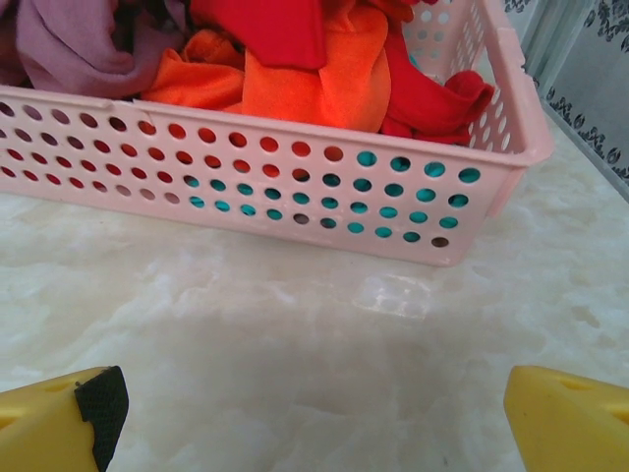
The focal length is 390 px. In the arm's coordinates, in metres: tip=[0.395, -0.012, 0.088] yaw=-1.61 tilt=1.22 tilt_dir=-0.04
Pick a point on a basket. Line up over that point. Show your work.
Basket: at (246, 167)
Spot straight below the gripper: (312, 469)
Gap right in the image ≈ -0.034 m
Gap up in the image ≈ 0.119 m
Image right, in the arm's axes = (cos(yaw), sin(yaw)) = (cos(-1.61), sin(-1.61)) = (-0.039, -0.999)
Image up, in the arm's axes = (-sin(yaw), cos(yaw)) = (0.999, -0.039)
Move = gap right * image right + gap up * image up = -0.034 * (-0.039, -0.999) + 0.119 * (0.999, -0.039) = (0.120, 0.029) m
New position = tip + move = (0.395, -0.012) + (0.120, 0.029) = (0.515, 0.017) m
Length of the move = sqrt(0.120^2 + 0.029^2) = 0.123 m
Lined up before the move (within 0.02 m)? 0.123 >= 0.02, so no
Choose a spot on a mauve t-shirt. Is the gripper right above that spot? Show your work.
Mauve t-shirt: at (69, 49)
Spot straight below the gripper: (312, 469)
Gap right in the image ≈ -0.111 m
Gap up in the image ≈ 0.140 m
Image right, in the arm's axes = (cos(yaw), sin(yaw)) = (cos(-1.61), sin(-1.61)) = (-0.039, -0.999)
Image up, in the arm's axes = (-sin(yaw), cos(yaw)) = (0.999, -0.039)
Move = gap right * image right + gap up * image up = -0.111 * (-0.039, -0.999) + 0.140 * (0.999, -0.039) = (0.144, 0.105) m
New position = tip + move = (0.395, -0.012) + (0.144, 0.105) = (0.539, 0.093) m
Length of the move = sqrt(0.144^2 + 0.105^2) = 0.178 m
Lined up (within 0.02 m)? 0.178 >= 0.02, so no
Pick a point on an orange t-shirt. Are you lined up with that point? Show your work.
Orange t-shirt: at (295, 84)
Spot straight below the gripper: (312, 469)
Gap right in the image ≈ -0.010 m
Gap up in the image ≈ 0.150 m
Image right, in the arm's axes = (cos(yaw), sin(yaw)) = (cos(-1.61), sin(-1.61)) = (-0.039, -0.999)
Image up, in the arm's axes = (-sin(yaw), cos(yaw)) = (0.999, -0.039)
Move = gap right * image right + gap up * image up = -0.010 * (-0.039, -0.999) + 0.150 * (0.999, -0.039) = (0.150, 0.004) m
New position = tip + move = (0.395, -0.012) + (0.150, 0.004) = (0.545, -0.008) m
Length of the move = sqrt(0.150^2 + 0.004^2) = 0.150 m
Lined up (within 0.02 m)? 0.150 >= 0.02, so no
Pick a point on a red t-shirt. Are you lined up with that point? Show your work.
Red t-shirt: at (265, 25)
Spot straight below the gripper: (312, 469)
Gap right in the image ≈ -0.024 m
Gap up in the image ≈ 0.162 m
Image right, in the arm's axes = (cos(yaw), sin(yaw)) = (cos(-1.61), sin(-1.61)) = (-0.039, -0.999)
Image up, in the arm's axes = (-sin(yaw), cos(yaw)) = (0.999, -0.039)
Move = gap right * image right + gap up * image up = -0.024 * (-0.039, -0.999) + 0.162 * (0.999, -0.039) = (0.163, 0.018) m
New position = tip + move = (0.395, -0.012) + (0.163, 0.018) = (0.558, 0.006) m
Length of the move = sqrt(0.163^2 + 0.018^2) = 0.164 m
Lined up (within 0.02 m)? 0.164 >= 0.02, so no
